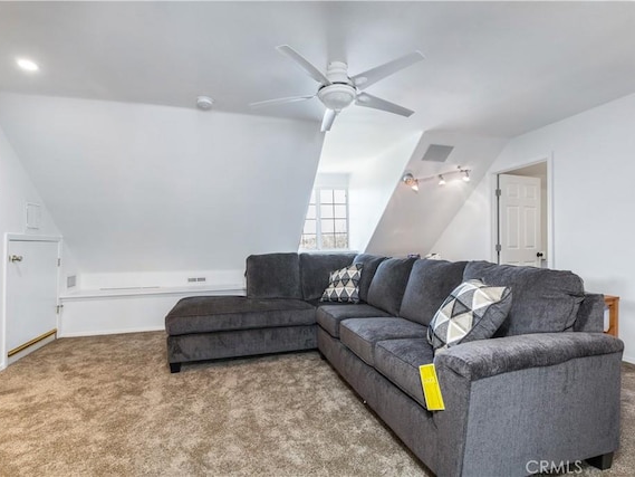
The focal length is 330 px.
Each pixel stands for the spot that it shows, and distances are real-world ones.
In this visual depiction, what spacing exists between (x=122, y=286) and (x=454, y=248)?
16.0 ft

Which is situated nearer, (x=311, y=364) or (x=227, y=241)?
(x=311, y=364)

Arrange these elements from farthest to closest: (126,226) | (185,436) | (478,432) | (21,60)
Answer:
(126,226)
(21,60)
(185,436)
(478,432)

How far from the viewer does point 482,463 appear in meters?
1.31

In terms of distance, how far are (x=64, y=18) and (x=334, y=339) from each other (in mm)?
2714

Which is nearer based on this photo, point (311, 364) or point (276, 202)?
point (311, 364)

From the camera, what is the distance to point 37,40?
2.09 m

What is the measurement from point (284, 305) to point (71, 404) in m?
1.69

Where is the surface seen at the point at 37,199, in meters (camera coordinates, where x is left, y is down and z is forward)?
(2.91, -0.41, 3.49)

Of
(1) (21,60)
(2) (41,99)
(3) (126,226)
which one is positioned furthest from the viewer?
(3) (126,226)

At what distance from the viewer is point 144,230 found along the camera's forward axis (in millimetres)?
4124

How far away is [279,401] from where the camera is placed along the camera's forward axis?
2289 millimetres

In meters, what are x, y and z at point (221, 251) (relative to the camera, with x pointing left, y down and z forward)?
(1.33, 0.19, 4.63)

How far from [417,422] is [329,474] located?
1.57ft

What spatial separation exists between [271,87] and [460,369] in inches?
94.4

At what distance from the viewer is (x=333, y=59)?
2.26 m

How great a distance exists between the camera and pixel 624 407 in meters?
2.13

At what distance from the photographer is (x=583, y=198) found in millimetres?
3381

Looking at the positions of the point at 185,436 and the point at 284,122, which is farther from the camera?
the point at 284,122

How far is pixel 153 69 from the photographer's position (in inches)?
95.3

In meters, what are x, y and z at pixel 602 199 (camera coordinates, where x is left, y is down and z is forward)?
(-2.79, -0.38, 3.21)

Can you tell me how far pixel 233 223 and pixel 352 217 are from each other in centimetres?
222

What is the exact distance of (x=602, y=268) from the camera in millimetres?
3205
